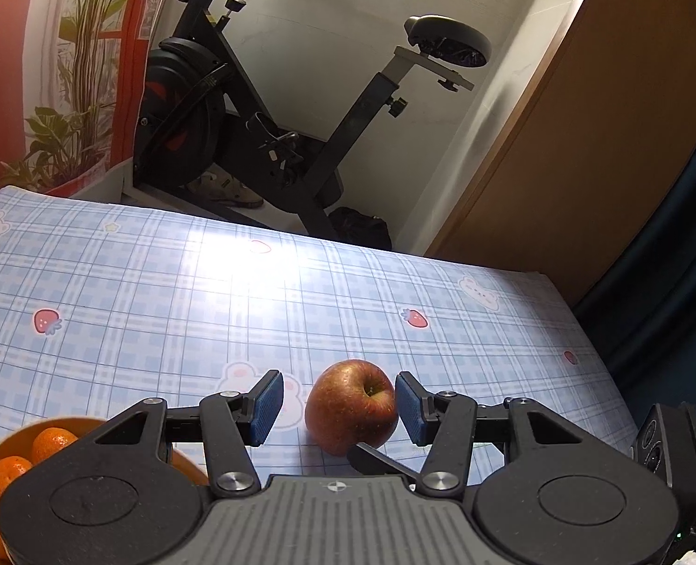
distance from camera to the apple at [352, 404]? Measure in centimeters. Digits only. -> 18.9
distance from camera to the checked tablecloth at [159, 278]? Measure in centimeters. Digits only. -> 26.6
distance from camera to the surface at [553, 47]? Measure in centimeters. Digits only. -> 37.4
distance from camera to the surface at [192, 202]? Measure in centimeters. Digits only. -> 106.4
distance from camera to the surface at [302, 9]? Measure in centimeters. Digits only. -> 87.9
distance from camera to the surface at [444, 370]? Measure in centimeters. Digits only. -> 31.1
